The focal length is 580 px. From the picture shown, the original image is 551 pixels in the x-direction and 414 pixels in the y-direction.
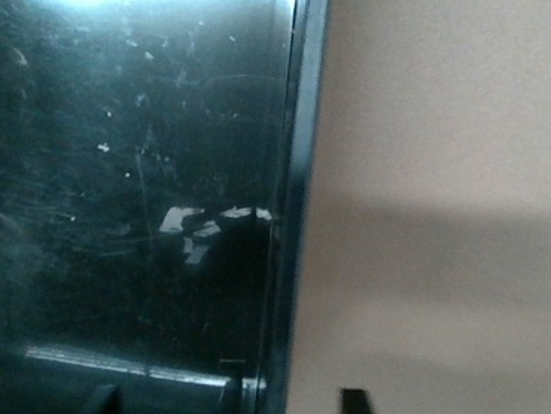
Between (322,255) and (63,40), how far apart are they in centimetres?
11.5

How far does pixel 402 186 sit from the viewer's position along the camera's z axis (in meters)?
0.20

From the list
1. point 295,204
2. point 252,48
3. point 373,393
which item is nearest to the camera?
point 295,204

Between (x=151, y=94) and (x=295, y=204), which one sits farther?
(x=151, y=94)

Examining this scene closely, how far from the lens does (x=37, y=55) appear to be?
7.64 inches

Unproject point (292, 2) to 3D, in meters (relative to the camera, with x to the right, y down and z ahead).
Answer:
(0.005, -0.066, 0.184)

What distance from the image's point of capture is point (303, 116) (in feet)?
0.34

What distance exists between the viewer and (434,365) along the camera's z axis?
0.686ft

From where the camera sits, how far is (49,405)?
0.21 metres

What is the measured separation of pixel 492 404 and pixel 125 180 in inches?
6.08

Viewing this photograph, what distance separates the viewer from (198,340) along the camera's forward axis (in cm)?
20.6

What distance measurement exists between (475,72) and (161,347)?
0.475 feet

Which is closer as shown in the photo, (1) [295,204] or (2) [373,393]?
(1) [295,204]

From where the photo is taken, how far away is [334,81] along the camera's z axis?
195 mm

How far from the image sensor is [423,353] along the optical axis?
0.684 feet

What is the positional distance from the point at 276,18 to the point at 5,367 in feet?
0.52

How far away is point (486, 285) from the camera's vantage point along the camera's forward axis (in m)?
0.20

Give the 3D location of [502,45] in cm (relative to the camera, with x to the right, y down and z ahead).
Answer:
(7.5, -5.3, 19.0)

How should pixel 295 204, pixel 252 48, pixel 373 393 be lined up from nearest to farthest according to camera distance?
pixel 295 204, pixel 252 48, pixel 373 393

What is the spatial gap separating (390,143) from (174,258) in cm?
8.5

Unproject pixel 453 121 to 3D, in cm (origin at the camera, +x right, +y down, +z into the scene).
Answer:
(6.0, -2.9, 19.5)

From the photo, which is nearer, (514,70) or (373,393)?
(514,70)

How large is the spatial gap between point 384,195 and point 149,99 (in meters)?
0.09
